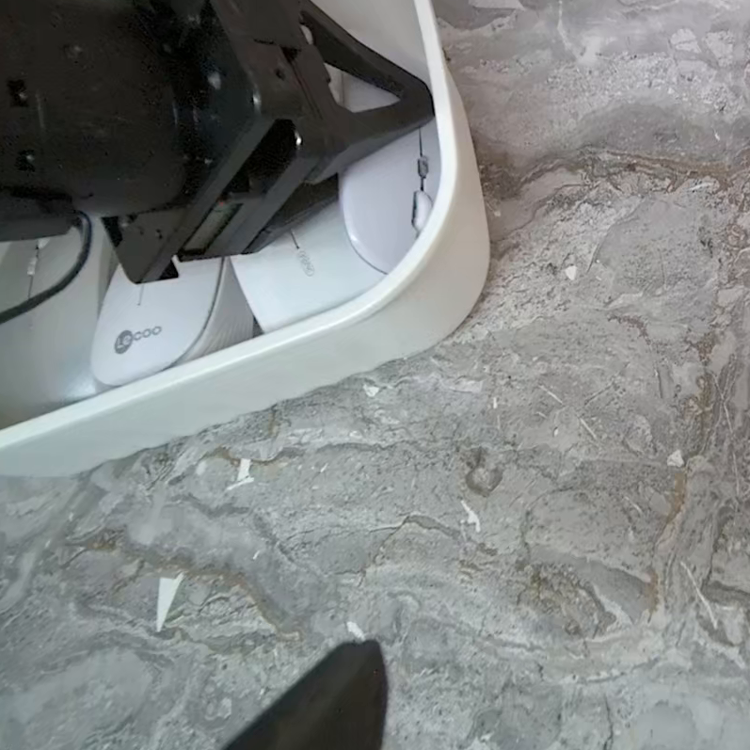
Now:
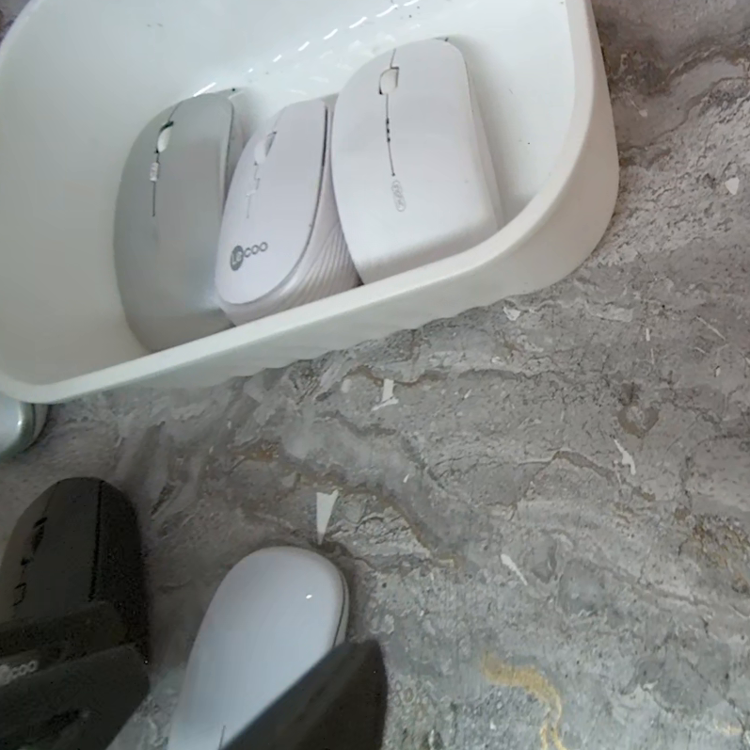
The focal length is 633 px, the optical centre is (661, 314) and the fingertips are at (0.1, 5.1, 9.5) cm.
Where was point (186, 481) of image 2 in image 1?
[15, 579]
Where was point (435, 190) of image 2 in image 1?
[329, 264]
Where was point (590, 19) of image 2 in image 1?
[456, 118]
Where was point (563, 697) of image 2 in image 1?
out of view
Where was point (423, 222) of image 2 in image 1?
[317, 292]
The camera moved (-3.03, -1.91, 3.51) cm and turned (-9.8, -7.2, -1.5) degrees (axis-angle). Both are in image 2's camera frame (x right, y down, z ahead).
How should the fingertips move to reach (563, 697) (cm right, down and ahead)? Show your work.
Same point in image 1: out of view, so can't triangulate
Estimated depth ≈ 21.3 cm
Right of the camera ≈ -3.3 cm
Down from the camera ≈ 12.1 cm
Offset = (right, down, depth) - fingertips = (-3.3, 12.1, 21.3) - (0.1, 5.1, 9.5) = (-3.4, 7.0, 11.8) cm
Between the fingers? no
